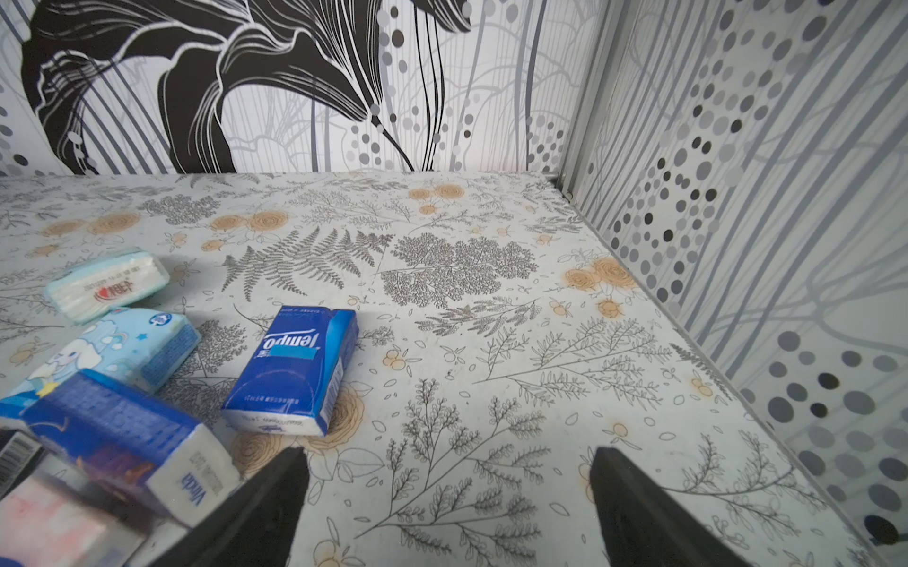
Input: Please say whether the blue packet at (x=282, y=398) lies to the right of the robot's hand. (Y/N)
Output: N.
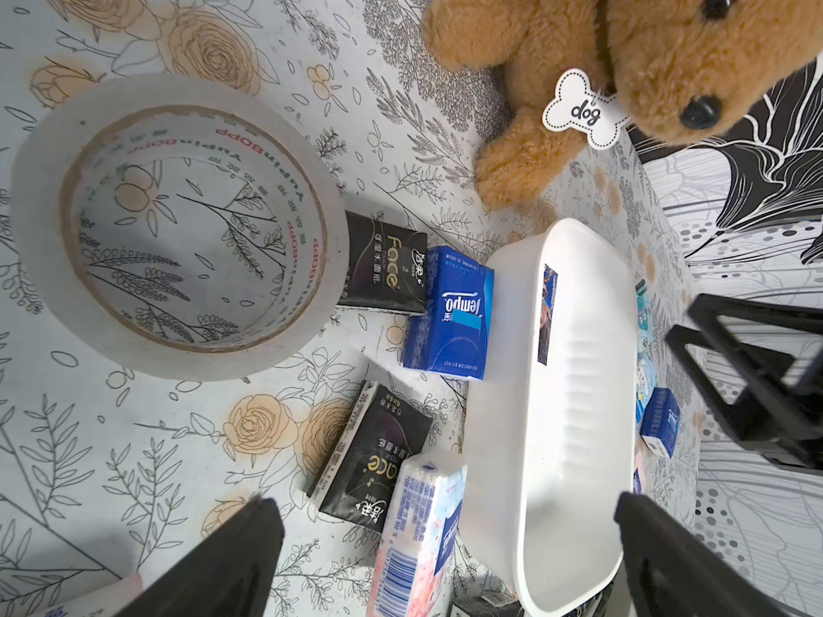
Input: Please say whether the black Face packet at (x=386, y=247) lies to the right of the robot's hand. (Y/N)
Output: N.
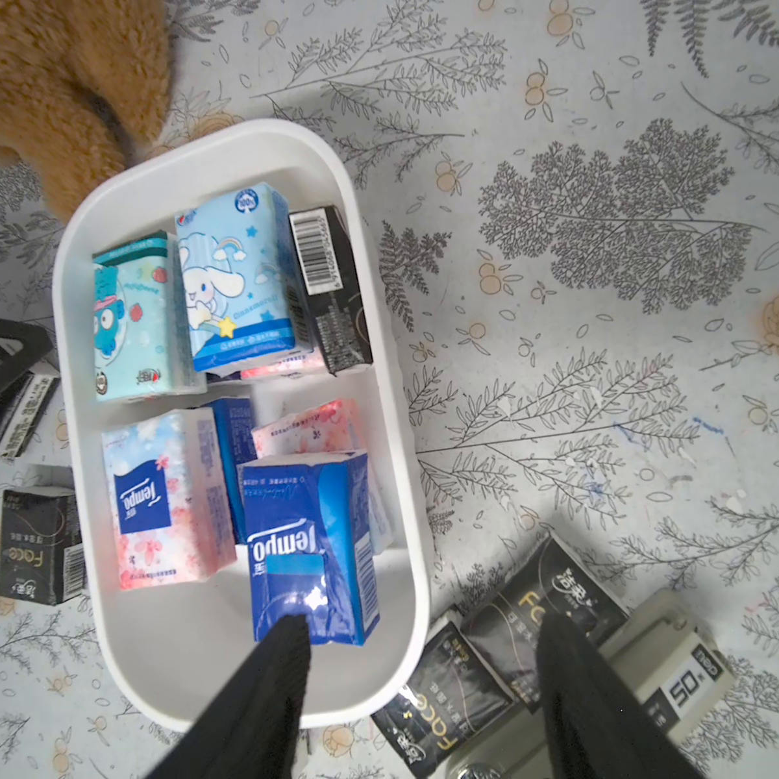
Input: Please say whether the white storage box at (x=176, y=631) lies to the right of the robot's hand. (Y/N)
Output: N.
